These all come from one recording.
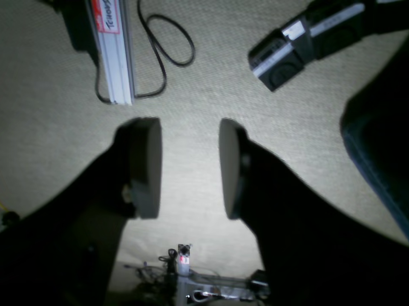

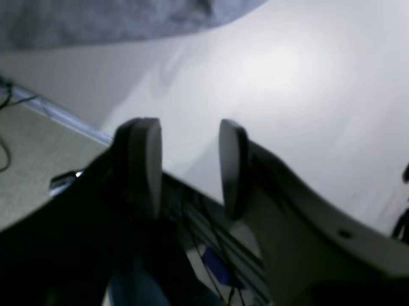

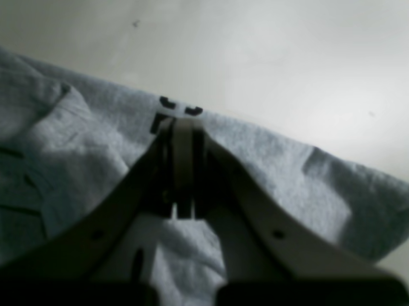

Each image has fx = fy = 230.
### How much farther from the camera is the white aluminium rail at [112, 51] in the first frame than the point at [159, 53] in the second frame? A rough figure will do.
0.36 metres

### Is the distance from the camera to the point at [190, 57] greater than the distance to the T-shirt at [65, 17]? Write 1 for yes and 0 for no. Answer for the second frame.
1

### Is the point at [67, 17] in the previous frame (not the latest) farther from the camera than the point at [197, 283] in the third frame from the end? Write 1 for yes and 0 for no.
0

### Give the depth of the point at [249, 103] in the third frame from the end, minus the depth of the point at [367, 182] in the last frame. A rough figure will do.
0.49 metres

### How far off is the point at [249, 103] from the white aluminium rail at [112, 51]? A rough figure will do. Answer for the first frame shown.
roughly 0.40 metres

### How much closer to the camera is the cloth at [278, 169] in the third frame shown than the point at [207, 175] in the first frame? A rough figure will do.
0.71 metres

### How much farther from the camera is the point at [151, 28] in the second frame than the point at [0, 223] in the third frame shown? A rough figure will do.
0.04 metres

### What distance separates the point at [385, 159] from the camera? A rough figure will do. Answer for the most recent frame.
roughly 0.23 metres

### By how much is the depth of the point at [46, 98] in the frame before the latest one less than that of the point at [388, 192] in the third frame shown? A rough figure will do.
0.04 metres

